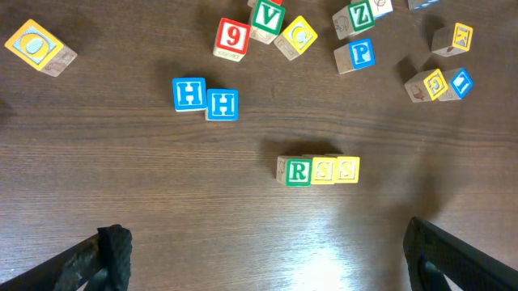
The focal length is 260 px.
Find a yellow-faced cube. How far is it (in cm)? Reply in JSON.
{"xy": [346, 172], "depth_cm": 30.6}
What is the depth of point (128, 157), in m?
0.269
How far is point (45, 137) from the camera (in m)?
0.247
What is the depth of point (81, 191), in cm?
25.9
